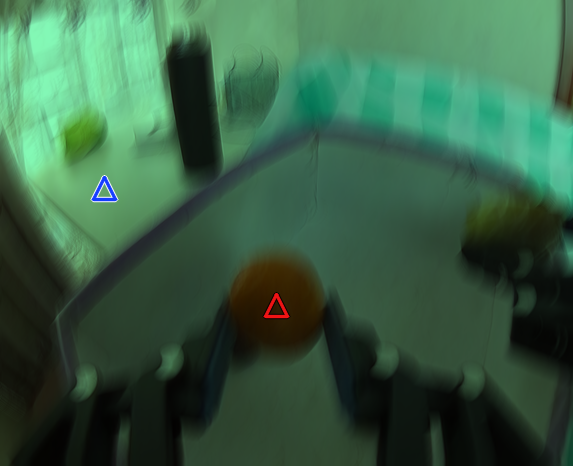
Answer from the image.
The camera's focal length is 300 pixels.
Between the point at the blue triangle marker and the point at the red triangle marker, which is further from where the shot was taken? the point at the blue triangle marker
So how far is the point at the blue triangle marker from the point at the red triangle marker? 46.0 cm
